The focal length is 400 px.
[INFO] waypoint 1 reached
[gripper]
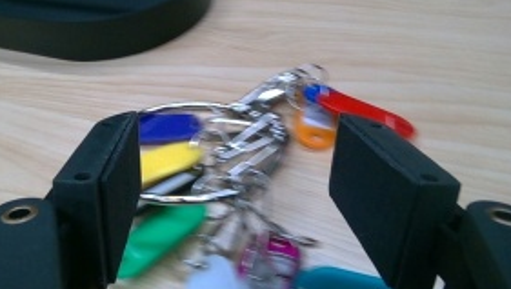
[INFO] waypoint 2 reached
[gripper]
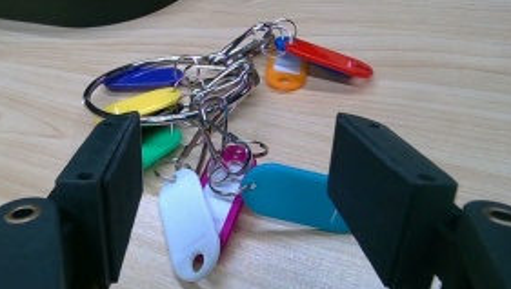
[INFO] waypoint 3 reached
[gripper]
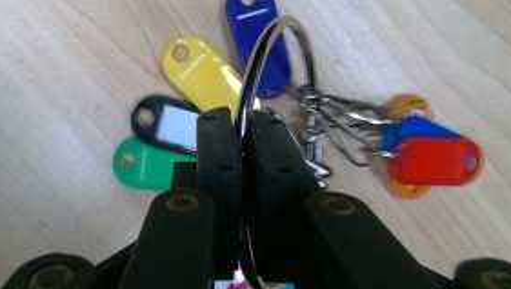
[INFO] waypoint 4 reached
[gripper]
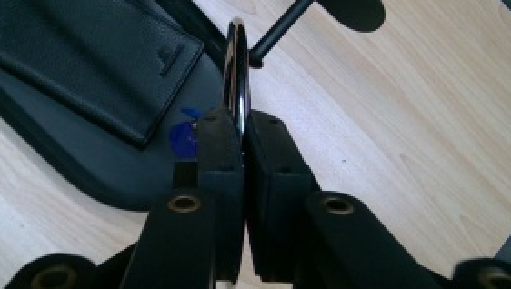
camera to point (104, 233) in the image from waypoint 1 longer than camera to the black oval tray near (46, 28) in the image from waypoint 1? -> No.
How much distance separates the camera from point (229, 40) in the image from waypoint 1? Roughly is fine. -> 26 cm.
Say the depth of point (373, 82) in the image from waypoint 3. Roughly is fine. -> 18 cm.
